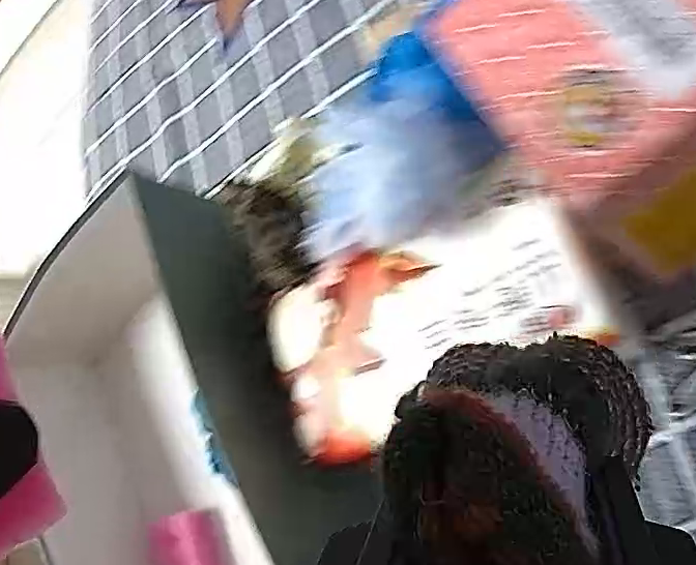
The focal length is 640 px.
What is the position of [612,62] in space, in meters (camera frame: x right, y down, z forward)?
(0.061, -0.054, 0.137)

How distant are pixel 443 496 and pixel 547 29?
11.9cm

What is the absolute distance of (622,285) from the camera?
260 millimetres

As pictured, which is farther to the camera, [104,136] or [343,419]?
[104,136]

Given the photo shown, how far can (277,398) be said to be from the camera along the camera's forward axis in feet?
1.053

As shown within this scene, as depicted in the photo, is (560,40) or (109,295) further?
(109,295)

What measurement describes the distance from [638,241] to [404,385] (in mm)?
113

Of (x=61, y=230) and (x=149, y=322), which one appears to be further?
(x=61, y=230)

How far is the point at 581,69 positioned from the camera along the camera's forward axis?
14.2cm

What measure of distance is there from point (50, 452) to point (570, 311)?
370 millimetres

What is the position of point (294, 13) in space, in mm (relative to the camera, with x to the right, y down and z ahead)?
(-45, -186, 421)

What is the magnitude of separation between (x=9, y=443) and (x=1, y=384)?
0.013 metres

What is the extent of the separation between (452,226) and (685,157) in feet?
0.402

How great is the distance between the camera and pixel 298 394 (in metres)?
0.288

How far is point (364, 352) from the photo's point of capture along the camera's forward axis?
0.881 feet

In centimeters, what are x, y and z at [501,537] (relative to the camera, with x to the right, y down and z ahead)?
(2.0, 3.5, 8.0)

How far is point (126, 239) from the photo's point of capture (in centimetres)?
39.7

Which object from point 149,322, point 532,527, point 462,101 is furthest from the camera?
point 149,322

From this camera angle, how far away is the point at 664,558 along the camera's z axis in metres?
0.077

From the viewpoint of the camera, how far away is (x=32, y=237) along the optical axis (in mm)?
1780

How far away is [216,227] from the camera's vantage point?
1.242 ft

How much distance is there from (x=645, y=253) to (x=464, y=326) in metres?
0.076

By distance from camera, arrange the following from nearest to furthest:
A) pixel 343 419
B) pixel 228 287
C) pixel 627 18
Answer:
pixel 627 18 → pixel 343 419 → pixel 228 287
